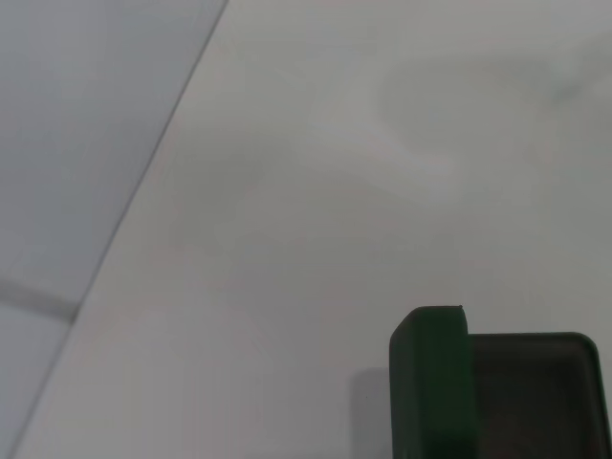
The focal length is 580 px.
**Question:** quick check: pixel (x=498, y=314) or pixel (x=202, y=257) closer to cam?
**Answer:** pixel (x=498, y=314)

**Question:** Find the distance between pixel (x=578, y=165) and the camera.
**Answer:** approximately 32.6 centimeters

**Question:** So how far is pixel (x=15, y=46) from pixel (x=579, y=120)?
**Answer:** approximately 30.6 centimeters

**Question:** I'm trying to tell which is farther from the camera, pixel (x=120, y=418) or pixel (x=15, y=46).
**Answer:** pixel (x=120, y=418)

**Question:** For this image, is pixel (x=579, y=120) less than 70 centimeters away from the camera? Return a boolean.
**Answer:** true

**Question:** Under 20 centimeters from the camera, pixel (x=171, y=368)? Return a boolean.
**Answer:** false

